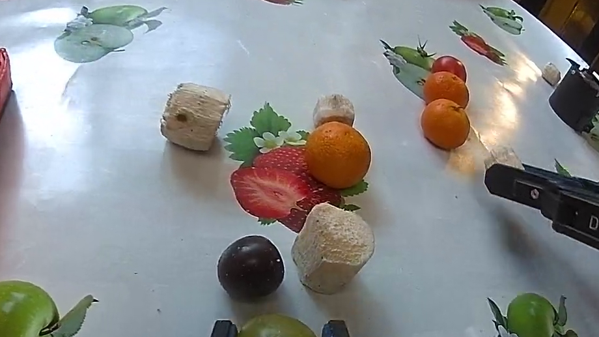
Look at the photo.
Q: Is the beige corn-like chunk near (332,246) more than 7 centimeters wide, edge to edge?
A: No
Q: Which is further into the scene, the beige corn-like chunk near (332,246) or the tomato near (445,64)?
A: The tomato
